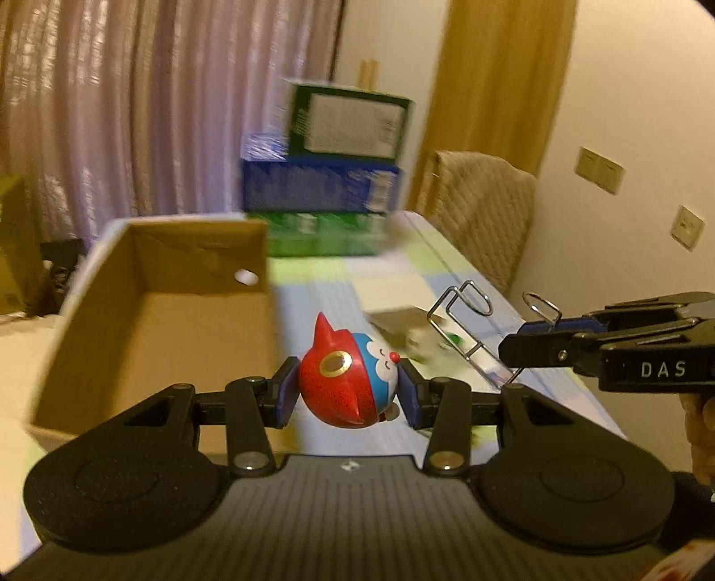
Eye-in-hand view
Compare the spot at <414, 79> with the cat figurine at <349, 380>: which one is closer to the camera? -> That would be the cat figurine at <349, 380>.
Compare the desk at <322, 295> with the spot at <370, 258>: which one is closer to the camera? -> That would be the desk at <322, 295>.
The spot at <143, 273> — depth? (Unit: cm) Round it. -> About 44 centimetres from the camera.
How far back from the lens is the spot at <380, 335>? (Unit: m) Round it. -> 0.49 metres, roughly.
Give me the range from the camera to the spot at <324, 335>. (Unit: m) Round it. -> I'd estimate 0.14 metres.
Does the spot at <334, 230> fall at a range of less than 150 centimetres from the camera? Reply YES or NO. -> YES
